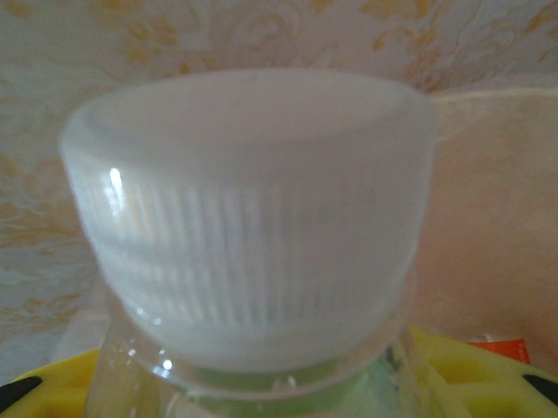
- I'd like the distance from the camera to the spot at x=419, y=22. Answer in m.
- around 0.107 m
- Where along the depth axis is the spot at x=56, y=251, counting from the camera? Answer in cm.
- around 13.1 cm
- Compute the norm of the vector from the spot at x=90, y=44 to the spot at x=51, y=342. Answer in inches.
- around 7.6 in
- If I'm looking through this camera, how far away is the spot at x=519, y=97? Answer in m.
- around 0.102 m
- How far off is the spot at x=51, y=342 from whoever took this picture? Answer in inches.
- around 7.9 in
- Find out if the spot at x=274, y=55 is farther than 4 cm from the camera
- yes
